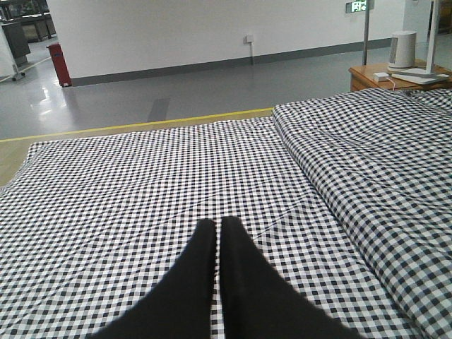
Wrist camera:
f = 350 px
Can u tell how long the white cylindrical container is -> 18.1 cm
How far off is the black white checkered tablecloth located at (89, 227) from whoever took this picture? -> 90.8 cm
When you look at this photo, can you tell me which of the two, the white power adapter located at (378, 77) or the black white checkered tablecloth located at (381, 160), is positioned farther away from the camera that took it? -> The white power adapter
